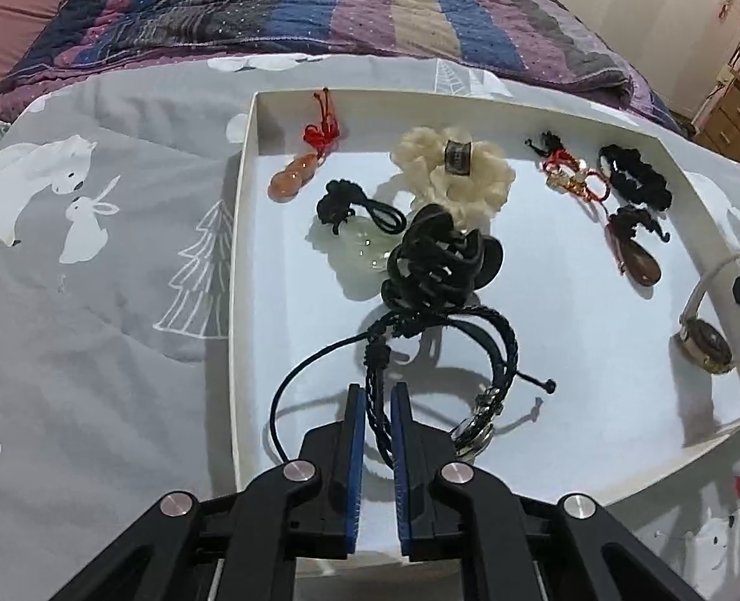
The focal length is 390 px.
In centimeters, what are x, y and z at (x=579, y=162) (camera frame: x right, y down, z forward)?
(15.9, -10.6, 25.8)

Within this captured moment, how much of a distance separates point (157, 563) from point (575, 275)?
231 mm

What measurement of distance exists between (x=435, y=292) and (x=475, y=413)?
5.0 cm

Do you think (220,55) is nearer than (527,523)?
No

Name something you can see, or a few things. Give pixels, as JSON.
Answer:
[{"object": "black braided bracelet", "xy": [479, 340]}, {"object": "white tray", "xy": [242, 249]}]

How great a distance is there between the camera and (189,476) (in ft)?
0.44

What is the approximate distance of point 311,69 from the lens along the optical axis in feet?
0.91

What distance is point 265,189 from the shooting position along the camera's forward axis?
20.9 centimetres

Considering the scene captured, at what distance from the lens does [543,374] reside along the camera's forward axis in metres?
0.18

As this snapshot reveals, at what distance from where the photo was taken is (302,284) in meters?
0.18

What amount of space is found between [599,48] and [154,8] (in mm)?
1511

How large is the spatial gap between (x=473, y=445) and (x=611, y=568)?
9.5cm

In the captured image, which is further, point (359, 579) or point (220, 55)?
point (220, 55)

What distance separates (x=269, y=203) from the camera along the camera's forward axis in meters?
0.20

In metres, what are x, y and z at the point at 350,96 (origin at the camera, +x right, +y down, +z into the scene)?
(-0.012, -0.123, 0.216)

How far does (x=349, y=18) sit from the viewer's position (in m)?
0.83

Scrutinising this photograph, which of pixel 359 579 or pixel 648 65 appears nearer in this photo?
pixel 359 579

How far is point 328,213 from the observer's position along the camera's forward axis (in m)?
0.19
